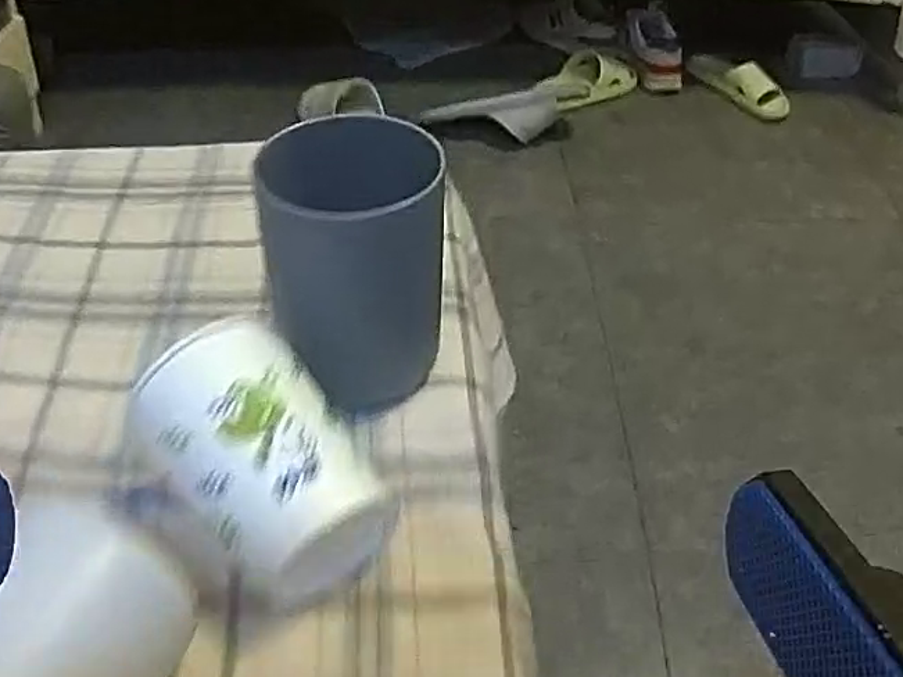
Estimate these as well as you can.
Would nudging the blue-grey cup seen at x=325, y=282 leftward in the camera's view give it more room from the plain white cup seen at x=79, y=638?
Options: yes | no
no
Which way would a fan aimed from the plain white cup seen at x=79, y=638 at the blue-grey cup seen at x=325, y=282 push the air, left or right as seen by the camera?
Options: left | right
right
